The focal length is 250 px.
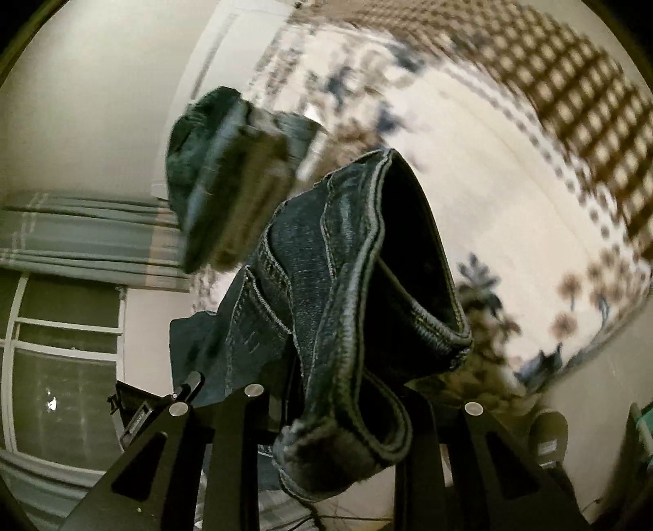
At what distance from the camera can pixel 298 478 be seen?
5.1 centimetres

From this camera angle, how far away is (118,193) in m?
1.699

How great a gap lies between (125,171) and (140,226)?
53.6 centimetres

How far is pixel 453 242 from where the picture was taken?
237 millimetres

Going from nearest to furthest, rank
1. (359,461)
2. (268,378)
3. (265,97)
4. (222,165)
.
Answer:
(359,461)
(268,378)
(222,165)
(265,97)

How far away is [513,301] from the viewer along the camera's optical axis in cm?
18.6

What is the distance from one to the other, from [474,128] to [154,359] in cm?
191.0

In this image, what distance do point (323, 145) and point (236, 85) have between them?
171.1cm

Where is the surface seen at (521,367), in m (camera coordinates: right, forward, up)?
(0.181, 0.169, -0.087)

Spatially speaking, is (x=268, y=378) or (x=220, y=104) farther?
(x=220, y=104)

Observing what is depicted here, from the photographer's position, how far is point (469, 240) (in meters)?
0.224

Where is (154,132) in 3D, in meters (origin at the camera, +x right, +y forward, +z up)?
(-1.357, 1.411, 1.106)

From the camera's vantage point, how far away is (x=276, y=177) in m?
0.401

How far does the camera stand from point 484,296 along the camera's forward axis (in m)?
0.209

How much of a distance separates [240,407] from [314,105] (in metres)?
0.590

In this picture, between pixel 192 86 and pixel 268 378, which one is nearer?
pixel 268 378

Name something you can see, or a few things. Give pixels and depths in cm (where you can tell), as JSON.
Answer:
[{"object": "pants", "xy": [327, 286]}, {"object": "floral bedspread", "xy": [510, 184], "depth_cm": 18.4}]

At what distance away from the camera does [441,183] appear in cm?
24.4
